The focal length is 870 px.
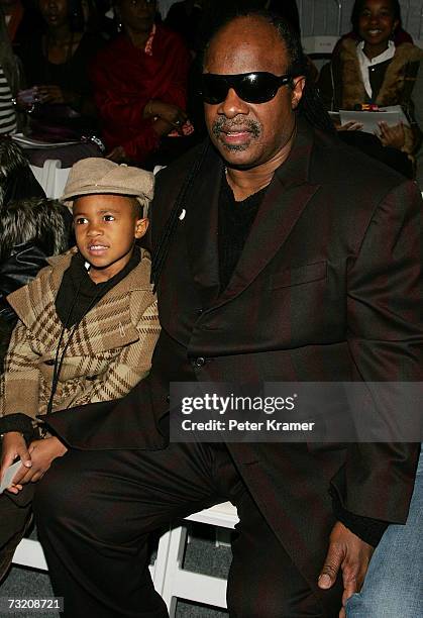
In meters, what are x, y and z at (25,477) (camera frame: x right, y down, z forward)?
(-0.52, 0.47, 2.44)

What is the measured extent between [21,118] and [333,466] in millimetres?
3334

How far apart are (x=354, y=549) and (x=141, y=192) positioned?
1.19 m

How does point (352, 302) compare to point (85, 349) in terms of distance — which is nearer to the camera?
point (352, 302)

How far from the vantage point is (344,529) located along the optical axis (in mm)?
2121

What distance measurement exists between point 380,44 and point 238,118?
3083 millimetres

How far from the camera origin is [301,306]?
2.18 m

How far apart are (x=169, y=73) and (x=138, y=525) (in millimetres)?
3327

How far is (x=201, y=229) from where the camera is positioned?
2.42 meters

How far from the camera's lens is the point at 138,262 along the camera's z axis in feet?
8.70

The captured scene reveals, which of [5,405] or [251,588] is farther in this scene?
[5,405]

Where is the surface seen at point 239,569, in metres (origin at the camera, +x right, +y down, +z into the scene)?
(0.07, 0.65, 2.16)

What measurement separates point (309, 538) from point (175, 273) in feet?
2.66

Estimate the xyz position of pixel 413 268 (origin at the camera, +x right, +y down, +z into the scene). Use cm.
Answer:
(49, -10, 212)

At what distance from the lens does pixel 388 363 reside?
213 centimetres

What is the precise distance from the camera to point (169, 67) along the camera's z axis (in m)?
5.03

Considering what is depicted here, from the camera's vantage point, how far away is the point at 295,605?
80.9 inches

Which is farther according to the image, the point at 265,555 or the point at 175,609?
the point at 175,609

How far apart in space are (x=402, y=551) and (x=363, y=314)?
0.58m

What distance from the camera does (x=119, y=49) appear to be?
505cm

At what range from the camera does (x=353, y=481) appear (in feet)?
7.02
